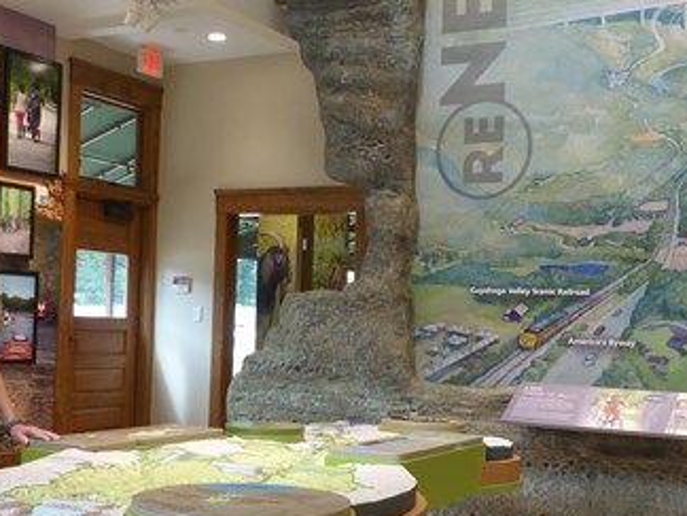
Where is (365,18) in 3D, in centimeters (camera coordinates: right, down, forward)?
(14, -152, 643)

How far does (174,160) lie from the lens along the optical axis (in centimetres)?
921

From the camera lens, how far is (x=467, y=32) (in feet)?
20.6

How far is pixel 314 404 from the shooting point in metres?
6.13

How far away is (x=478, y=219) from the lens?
613 cm

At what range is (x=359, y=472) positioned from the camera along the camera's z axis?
8.01 feet

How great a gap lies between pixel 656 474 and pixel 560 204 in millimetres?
1635

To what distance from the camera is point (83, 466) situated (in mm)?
2388

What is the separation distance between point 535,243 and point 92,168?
4.38 m

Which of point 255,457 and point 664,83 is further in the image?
point 664,83

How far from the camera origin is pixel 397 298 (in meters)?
6.22

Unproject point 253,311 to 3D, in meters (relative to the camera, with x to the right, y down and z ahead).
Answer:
(-0.96, 0.56, 10.75)

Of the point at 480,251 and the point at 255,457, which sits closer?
the point at 255,457

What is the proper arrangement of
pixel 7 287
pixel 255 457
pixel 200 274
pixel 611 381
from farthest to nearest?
pixel 200 274 > pixel 7 287 > pixel 611 381 > pixel 255 457

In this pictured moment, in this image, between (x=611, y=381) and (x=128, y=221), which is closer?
(x=611, y=381)

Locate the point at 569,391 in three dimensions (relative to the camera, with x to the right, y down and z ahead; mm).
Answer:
(1233, 729, 5448)

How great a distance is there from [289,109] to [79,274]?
2246 millimetres

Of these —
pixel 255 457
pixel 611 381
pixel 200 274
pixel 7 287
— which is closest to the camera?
pixel 255 457

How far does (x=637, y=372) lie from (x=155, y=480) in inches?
155

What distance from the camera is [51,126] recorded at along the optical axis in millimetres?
7880

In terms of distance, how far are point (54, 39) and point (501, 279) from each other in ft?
13.6

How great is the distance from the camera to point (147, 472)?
2.31m

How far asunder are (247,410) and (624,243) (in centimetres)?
254
